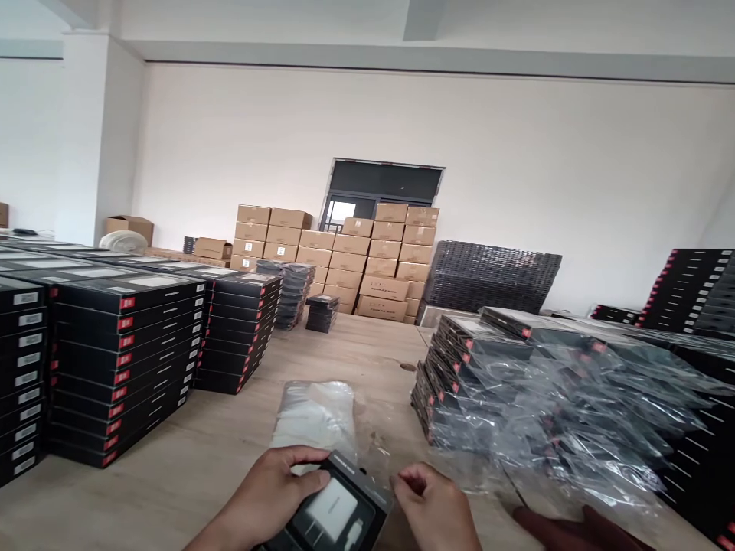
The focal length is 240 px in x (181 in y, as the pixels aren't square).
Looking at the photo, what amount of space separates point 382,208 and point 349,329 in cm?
157.3

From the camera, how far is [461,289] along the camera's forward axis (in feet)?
8.134

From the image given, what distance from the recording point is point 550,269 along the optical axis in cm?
265.4

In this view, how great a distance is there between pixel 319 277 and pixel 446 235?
1.389 m

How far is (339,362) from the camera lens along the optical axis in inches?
30.13

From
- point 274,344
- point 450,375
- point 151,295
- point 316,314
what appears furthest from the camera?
point 316,314

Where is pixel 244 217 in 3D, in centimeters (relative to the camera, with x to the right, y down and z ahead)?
(-133.6, -83.3, 248.6)

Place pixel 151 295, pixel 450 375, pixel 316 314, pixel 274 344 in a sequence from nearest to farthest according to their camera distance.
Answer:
pixel 151 295, pixel 450 375, pixel 274 344, pixel 316 314

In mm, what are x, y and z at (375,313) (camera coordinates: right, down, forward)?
(61, 446, 2181)

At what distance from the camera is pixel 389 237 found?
2.290 m

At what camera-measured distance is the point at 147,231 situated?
109.45 inches

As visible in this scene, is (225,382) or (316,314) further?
(316,314)

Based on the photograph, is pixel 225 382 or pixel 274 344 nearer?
pixel 225 382

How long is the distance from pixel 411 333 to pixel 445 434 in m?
0.684

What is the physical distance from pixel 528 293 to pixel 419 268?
1.042m

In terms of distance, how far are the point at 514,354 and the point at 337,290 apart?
216.4cm

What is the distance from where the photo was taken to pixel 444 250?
2580mm

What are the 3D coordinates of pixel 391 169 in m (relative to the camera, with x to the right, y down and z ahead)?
(0.233, -1.455, 2.558)

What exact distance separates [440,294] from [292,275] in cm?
193.6

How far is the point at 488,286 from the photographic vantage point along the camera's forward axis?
2546 millimetres

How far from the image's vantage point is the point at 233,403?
0.483m

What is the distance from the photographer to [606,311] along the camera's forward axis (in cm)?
120.4
